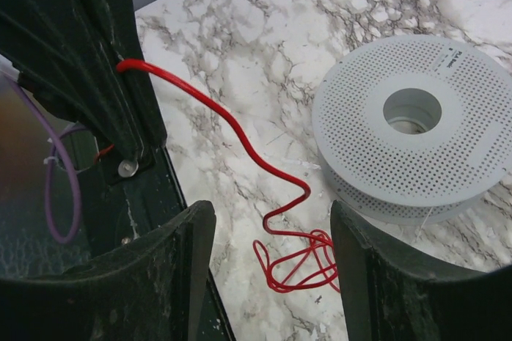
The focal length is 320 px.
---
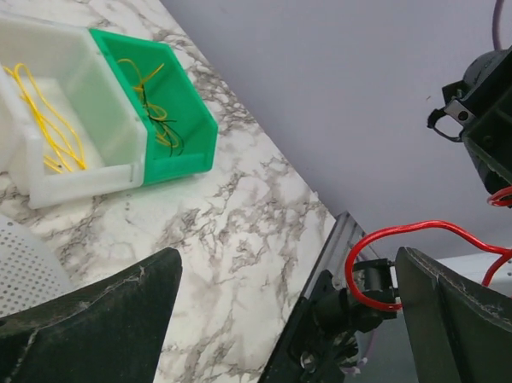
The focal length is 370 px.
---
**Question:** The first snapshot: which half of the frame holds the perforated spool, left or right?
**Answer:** right

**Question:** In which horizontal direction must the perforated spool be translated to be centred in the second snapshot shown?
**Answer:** right

